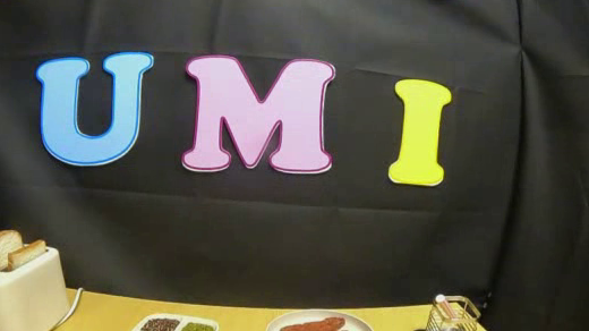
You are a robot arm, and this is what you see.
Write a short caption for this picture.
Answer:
Colourful letters above a table of food
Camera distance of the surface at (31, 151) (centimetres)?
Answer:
77.8 centimetres
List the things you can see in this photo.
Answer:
Three colourful letters on a black cloth, a toaster with bread, two dishes of food and a small wire basket on a table.
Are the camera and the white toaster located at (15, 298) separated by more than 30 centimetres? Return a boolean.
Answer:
true
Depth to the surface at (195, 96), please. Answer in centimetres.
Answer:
82.5 centimetres
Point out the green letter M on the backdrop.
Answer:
The M is pink, not green.
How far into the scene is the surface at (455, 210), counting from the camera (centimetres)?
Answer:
90.5 centimetres
